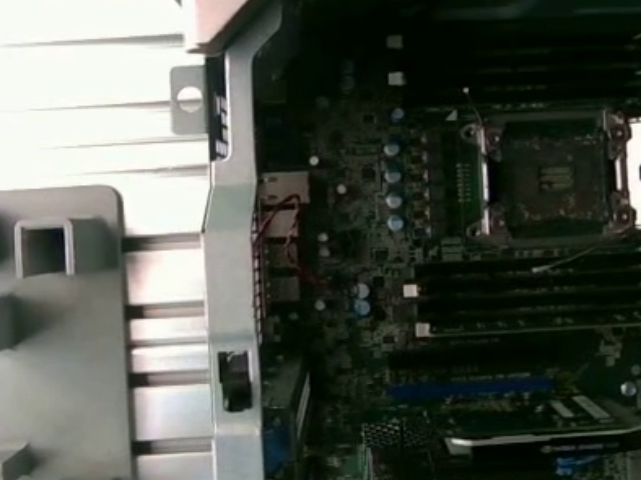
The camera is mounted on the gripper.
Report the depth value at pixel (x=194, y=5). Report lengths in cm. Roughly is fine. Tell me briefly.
It's roughly 22 centimeters from the lens.

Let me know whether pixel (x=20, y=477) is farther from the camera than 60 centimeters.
no

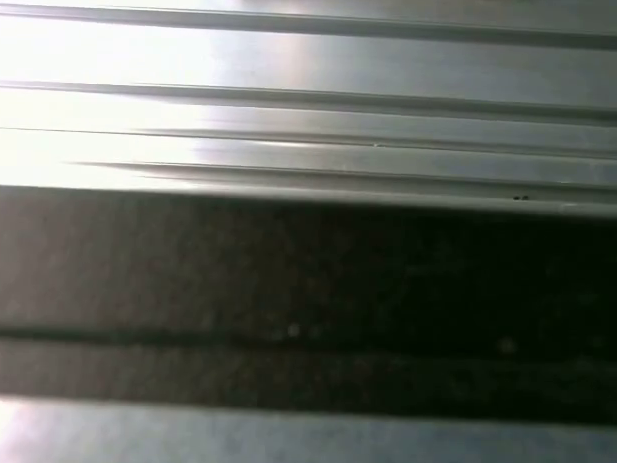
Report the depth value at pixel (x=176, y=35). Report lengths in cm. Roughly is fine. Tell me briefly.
It's roughly 20 centimeters from the lens.

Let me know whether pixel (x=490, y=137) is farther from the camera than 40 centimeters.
no

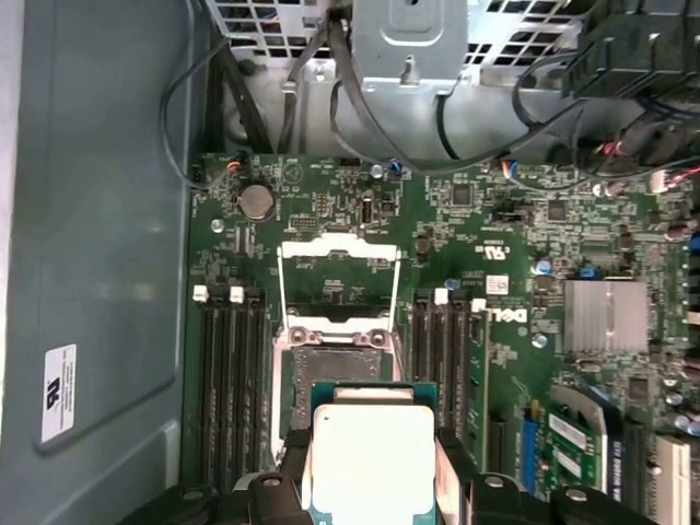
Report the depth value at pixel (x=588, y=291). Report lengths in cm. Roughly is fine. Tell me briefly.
It's roughly 25 centimeters from the lens.

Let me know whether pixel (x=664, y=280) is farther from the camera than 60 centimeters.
no

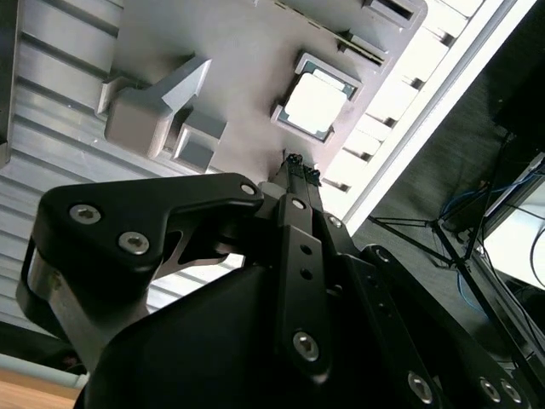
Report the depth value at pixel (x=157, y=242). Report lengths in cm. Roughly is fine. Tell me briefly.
It's roughly 8 centimeters from the lens.

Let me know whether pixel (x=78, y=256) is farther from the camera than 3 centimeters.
yes

